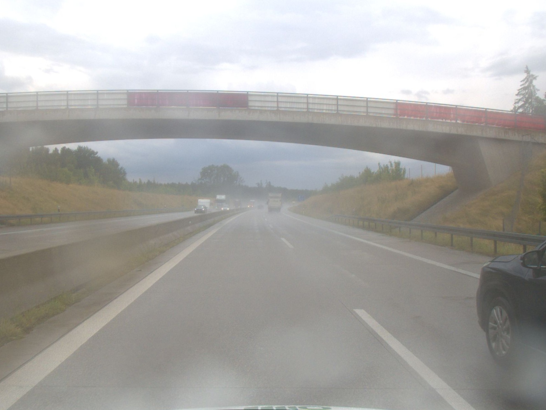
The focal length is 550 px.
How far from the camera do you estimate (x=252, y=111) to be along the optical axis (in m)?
36.2

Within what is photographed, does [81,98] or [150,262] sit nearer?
[150,262]

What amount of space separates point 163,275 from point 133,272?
135 cm

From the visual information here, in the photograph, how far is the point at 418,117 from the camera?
121 ft

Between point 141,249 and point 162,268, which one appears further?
point 141,249

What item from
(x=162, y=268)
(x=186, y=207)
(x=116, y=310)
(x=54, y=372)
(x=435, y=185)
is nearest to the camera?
(x=54, y=372)

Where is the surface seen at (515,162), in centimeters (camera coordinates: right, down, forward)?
(1613, -269, 3717)

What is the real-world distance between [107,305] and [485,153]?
3388cm

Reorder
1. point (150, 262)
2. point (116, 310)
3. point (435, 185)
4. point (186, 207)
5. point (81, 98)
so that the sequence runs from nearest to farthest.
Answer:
1. point (116, 310)
2. point (150, 262)
3. point (186, 207)
4. point (81, 98)
5. point (435, 185)

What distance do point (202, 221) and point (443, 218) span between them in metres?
14.9

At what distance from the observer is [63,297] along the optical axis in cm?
824

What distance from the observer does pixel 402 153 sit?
39273mm

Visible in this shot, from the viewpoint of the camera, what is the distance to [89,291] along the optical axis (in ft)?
31.0

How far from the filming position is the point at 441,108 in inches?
1464

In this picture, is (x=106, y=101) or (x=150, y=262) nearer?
(x=150, y=262)

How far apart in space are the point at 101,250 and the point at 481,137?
31353 millimetres

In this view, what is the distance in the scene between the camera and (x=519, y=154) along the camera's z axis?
37.2 metres

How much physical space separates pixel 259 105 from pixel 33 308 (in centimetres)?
3009

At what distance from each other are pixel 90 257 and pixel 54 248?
1.97 meters

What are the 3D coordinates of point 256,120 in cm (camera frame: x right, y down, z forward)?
(-113, -529, 3629)

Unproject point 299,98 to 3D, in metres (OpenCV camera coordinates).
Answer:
(1.77, -6.74, 36.54)

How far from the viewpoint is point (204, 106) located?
3628cm

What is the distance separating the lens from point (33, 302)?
740 centimetres
